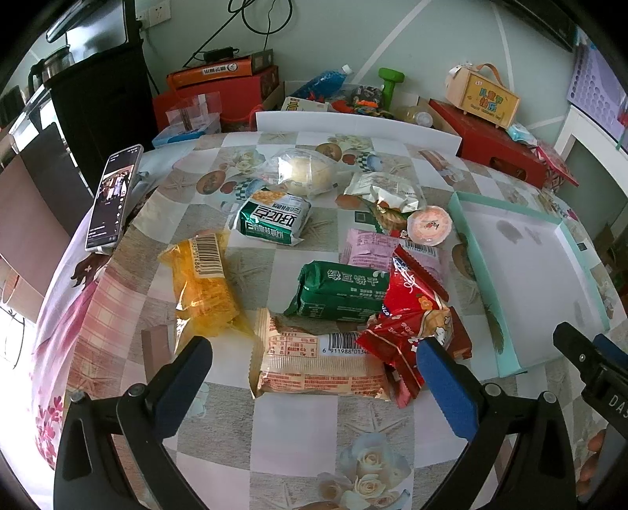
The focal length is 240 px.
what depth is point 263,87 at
43 centimeters.
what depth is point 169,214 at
25 centimeters.
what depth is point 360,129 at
38 centimeters.
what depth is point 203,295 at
15 centimeters.
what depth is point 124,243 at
19 centimeters.
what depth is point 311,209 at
27 centimeters.
